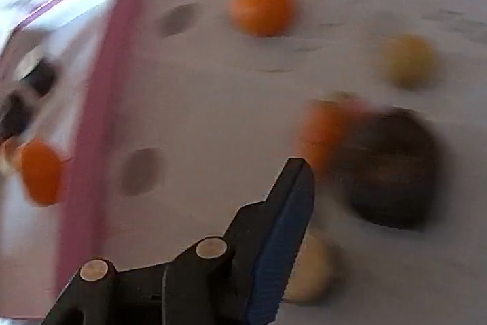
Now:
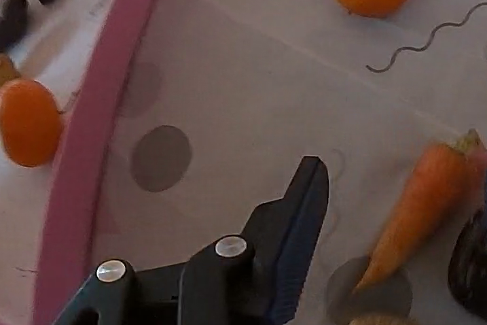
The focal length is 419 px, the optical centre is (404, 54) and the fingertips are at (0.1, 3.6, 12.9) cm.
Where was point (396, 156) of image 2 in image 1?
[298, 124]
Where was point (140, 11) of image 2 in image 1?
[110, 81]
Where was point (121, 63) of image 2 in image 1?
[102, 117]
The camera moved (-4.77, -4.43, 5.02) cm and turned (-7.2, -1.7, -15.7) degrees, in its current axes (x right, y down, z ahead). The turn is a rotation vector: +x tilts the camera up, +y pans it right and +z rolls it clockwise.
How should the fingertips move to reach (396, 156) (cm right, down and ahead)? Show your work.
Match in image 1: (298, 124)
Lens distortion: small
With the camera's turn undone = (298, 124) rotated by (7.2, 1.7, 15.7) degrees = (304, 42)
Shift in y = 42 - 156 = -114 px
Pixels from centre = 42 - 54 = -12 px
Depth = (focal length * move down - pixels from centre * move ahead) / shift = (419 * (-4.43) - (-12) * 5.02) / (-114) = (-1856.17 - (-60.24)) / (-114) = -1795.93 / (-114) = 15.8 cm
Right of the camera = (x - centre x) * depth / focal length = (396 - 404) * 15.8 / 419 = -0.3 cm
Down from the camera = (y - centre y) * depth / focal length = (156 - 54) * 15.8 / 419 = 3.8 cm
Offset = (right, down, depth) - fingertips = (-0.3, 3.8, 15.8) - (0.1, 3.6, 12.9) = (-0.4, 0.2, 2.9) cm
Is that point where the fingertips would close? no
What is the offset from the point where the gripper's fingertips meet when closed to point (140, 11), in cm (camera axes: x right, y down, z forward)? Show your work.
Match in image 1: (110, 81)
Lens distortion: too large to triangulate
Estimated depth: about 18.5 cm
Right of the camera: about -13.7 cm
Down from the camera: about -2.2 cm
Offset = (right, down, depth) - fingertips = (-13.7, -2.2, 18.5) - (0.1, 3.6, 12.9) = (-13.8, -5.8, 5.6) cm
Is that point where the fingertips would close? no
